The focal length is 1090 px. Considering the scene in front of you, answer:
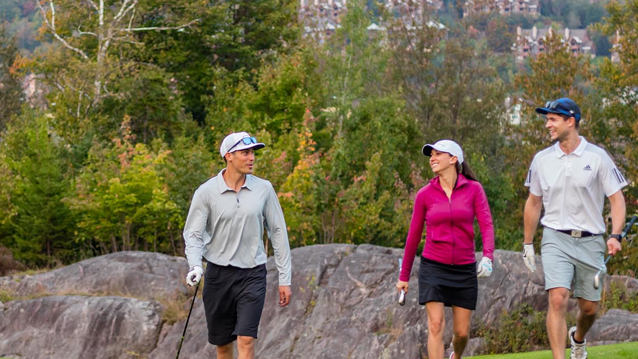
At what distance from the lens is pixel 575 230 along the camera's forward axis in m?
9.80

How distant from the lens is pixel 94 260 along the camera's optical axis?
25113 mm

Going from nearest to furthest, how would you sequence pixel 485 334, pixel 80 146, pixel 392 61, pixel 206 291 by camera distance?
pixel 206 291
pixel 485 334
pixel 80 146
pixel 392 61

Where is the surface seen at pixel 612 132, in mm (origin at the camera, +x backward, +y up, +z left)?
(-53232, 2236, -13684)

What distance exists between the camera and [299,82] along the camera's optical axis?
123ft

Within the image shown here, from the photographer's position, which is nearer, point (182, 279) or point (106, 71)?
point (182, 279)

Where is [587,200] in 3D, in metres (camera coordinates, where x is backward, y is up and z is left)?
(-9.81, -0.18, -2.31)

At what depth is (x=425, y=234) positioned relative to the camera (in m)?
10.0

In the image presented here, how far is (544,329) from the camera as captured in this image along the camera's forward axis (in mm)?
19580

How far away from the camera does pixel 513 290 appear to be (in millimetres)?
20204

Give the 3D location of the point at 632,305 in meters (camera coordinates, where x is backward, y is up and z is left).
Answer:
(-21.84, -2.39, -5.95)

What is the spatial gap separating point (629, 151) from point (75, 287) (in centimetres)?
2986

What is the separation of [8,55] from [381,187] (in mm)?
33410

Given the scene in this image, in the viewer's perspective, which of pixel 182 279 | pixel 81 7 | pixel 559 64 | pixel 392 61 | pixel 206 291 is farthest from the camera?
pixel 392 61

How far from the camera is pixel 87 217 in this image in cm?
3011

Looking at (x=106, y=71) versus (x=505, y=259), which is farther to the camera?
(x=106, y=71)

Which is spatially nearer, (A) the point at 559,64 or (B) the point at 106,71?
(B) the point at 106,71

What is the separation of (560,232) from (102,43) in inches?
1246

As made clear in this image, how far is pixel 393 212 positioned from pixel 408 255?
82.3 feet

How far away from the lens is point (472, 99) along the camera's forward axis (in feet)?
218

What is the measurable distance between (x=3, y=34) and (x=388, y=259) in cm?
4983

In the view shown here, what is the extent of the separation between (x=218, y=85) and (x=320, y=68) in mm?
18511

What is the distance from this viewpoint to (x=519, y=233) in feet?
165
